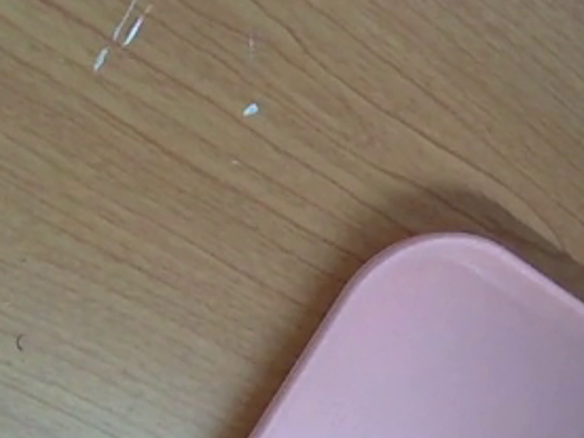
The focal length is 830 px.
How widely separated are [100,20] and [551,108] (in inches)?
5.11

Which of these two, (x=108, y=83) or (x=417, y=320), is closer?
(x=108, y=83)

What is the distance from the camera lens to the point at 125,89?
0.711 ft

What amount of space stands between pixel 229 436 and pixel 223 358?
2.5cm

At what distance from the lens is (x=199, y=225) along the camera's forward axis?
8.95 inches

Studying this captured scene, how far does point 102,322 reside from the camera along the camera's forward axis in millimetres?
225

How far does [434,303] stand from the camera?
24.5 centimetres

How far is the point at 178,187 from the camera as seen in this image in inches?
8.83

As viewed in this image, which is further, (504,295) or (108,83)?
(504,295)

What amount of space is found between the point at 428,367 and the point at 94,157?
11.5 centimetres

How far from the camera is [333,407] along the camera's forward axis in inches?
9.61

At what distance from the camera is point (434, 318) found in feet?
0.81

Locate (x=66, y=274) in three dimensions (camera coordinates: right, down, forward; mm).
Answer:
(-60, 15, 221)

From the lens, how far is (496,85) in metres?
0.24

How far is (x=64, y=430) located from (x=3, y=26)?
108mm

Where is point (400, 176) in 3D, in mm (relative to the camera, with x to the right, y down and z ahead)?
(31, -12, 239)

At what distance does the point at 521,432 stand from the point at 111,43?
172 millimetres

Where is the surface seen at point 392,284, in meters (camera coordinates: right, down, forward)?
(0.029, 0.019, 0.240)

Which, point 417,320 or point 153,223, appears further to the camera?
point 417,320

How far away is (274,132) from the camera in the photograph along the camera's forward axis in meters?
0.23

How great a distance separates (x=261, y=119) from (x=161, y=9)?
0.04m
